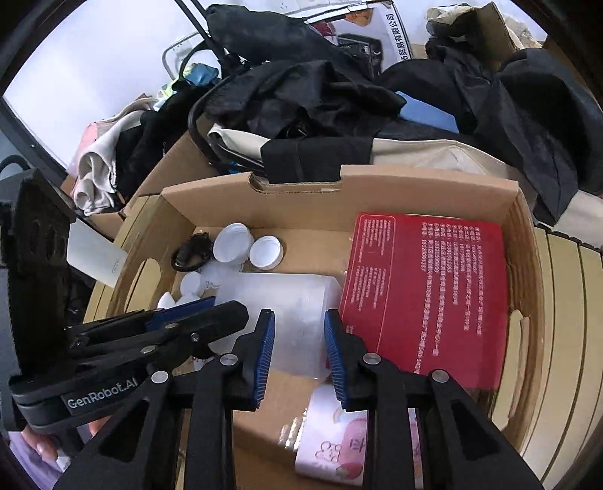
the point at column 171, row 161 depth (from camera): 0.43 m
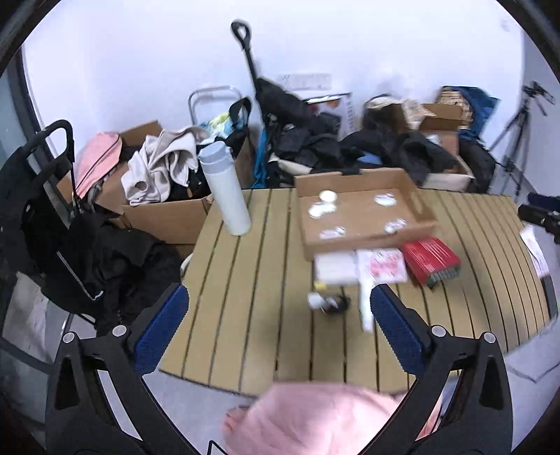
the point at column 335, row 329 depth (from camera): 0.35 m
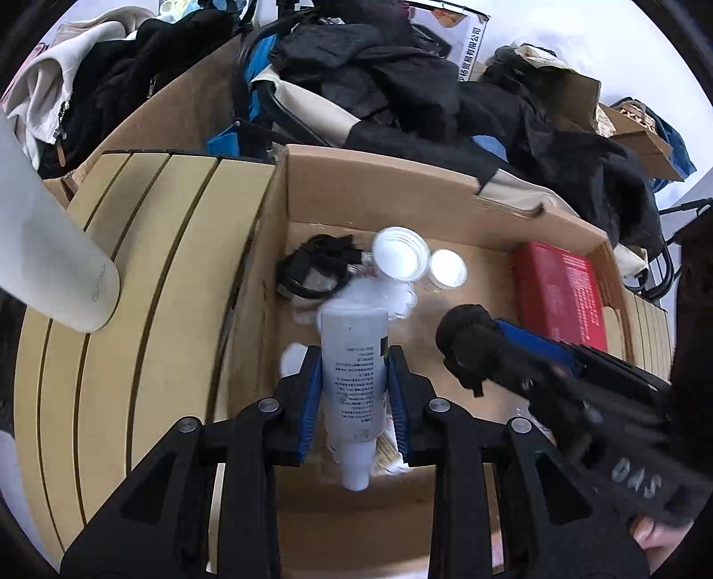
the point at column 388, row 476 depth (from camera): 0.14 m
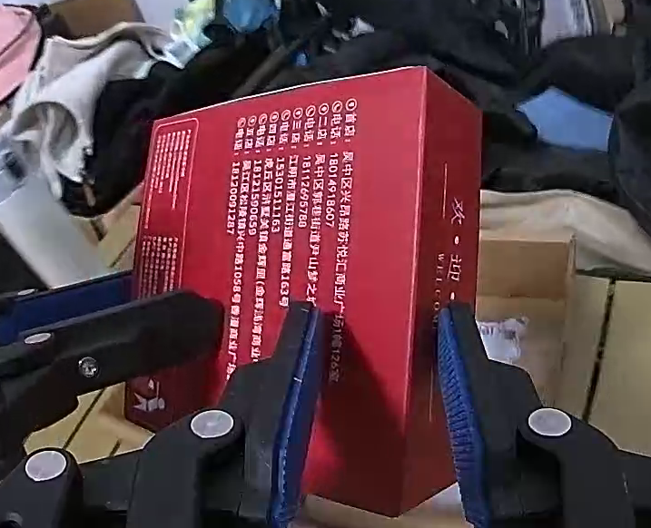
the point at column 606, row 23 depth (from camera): 0.69 m
